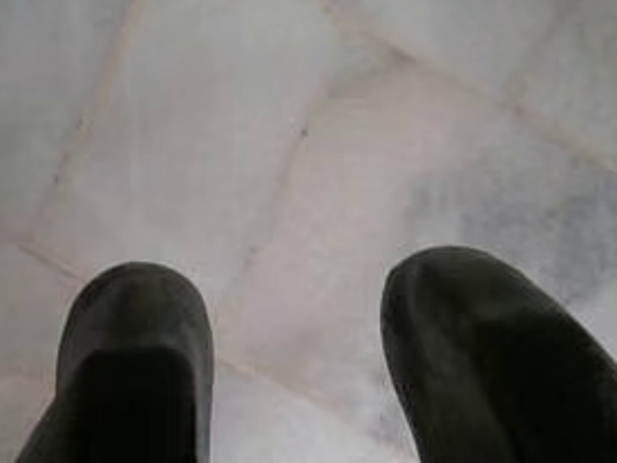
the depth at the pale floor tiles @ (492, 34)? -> ~676mm
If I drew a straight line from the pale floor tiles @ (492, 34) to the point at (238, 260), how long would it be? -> ~247mm
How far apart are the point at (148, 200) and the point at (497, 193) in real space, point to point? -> ~252mm
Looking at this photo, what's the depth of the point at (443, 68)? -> ~671mm
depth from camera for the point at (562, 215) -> ~677mm
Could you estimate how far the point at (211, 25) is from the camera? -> ~651mm
